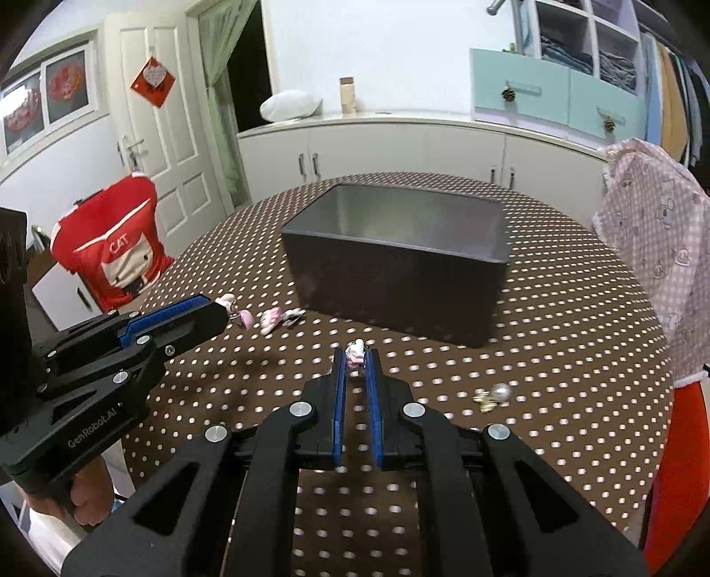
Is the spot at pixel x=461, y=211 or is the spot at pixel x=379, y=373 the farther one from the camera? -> spot at pixel x=461, y=211
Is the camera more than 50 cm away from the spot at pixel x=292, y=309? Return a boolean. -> false
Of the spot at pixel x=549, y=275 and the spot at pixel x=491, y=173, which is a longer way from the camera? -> spot at pixel x=491, y=173
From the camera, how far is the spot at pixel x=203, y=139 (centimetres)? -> 168.4
